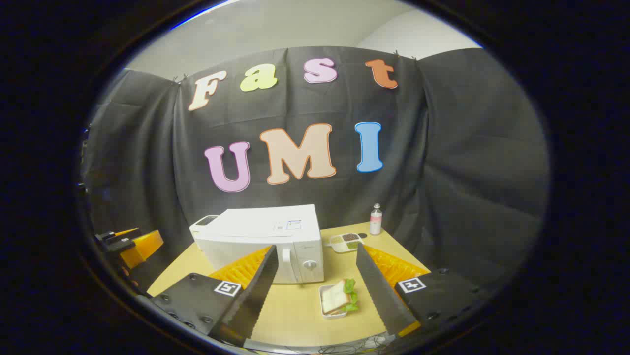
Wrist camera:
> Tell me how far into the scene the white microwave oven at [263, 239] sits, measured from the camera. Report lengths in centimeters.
42.5 cm
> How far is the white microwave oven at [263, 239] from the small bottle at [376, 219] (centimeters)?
55.8 cm
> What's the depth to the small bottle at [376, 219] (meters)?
0.734 m
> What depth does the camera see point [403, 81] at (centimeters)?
69.7 cm
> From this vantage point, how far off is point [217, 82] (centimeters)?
63.6 cm
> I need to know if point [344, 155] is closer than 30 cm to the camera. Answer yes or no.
no
